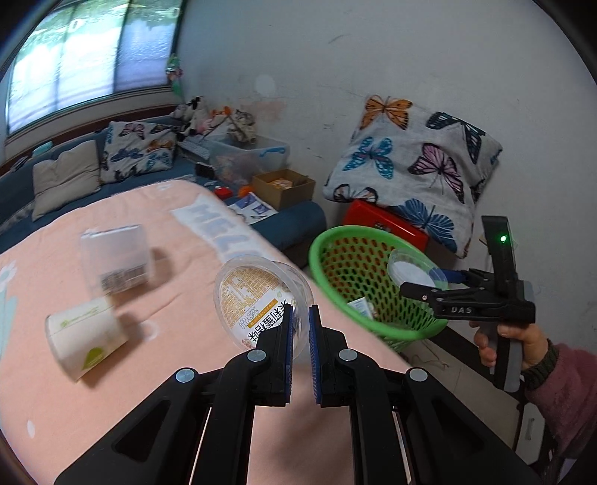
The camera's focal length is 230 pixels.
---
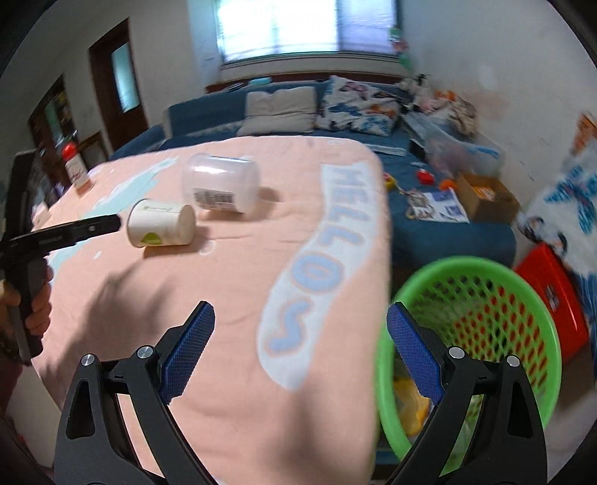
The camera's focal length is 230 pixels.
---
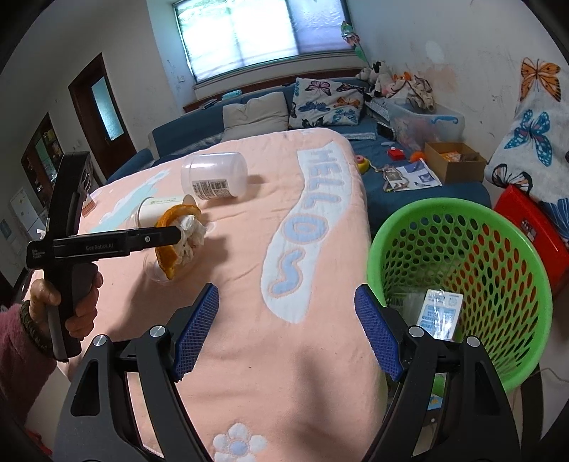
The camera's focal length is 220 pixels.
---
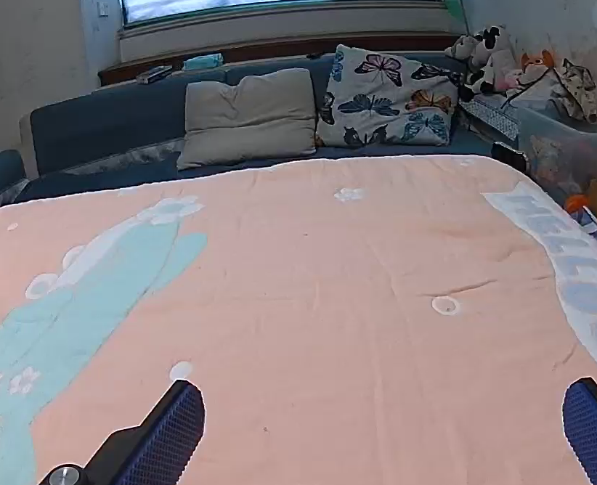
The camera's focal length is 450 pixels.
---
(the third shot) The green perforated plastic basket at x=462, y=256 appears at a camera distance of 28 cm.
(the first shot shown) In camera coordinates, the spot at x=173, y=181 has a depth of 50 cm.
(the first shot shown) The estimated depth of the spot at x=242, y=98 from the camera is 126 cm.
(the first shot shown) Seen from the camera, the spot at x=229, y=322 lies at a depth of 15 cm.
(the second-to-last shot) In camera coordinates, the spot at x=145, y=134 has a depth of 201 cm.
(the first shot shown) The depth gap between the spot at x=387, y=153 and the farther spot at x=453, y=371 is 21 cm.
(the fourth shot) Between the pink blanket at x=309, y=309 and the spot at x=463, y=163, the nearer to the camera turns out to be the pink blanket at x=309, y=309.
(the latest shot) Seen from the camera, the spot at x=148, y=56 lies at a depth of 252 cm.
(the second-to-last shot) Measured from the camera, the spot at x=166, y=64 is 157 cm away.
